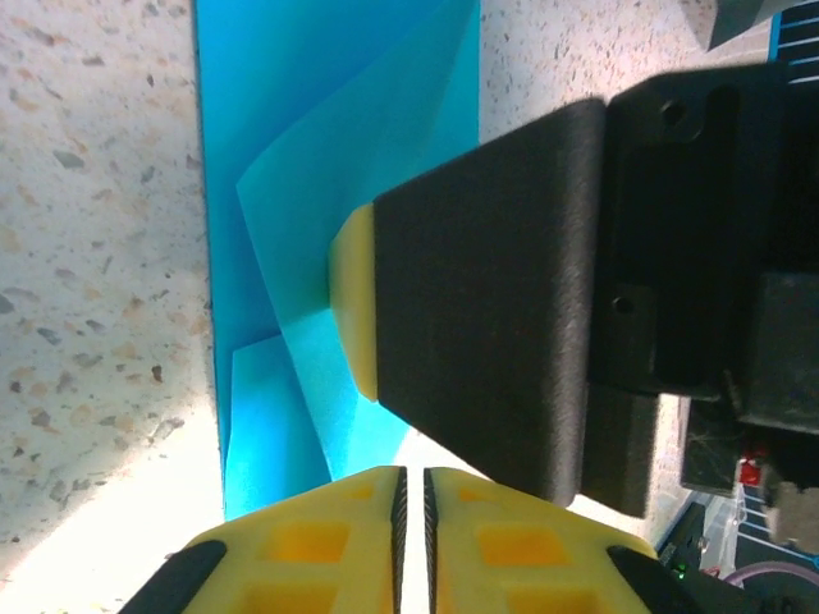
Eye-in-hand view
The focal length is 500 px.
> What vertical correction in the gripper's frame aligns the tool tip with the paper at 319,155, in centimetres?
up by 5.1
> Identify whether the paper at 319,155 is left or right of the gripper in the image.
left
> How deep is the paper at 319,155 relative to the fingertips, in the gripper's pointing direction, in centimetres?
5.7
